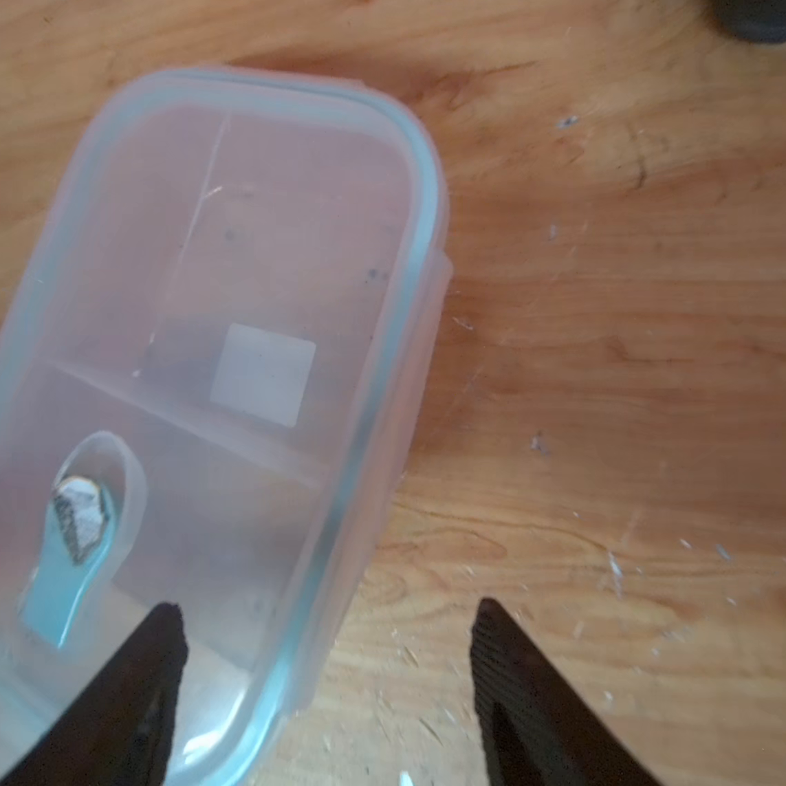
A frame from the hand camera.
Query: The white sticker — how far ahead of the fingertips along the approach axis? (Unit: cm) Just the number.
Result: 11.8
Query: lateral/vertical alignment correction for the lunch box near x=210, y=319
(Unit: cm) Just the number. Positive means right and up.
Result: -5.7, 0.7
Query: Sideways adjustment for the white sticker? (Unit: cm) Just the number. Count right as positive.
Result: -3.0
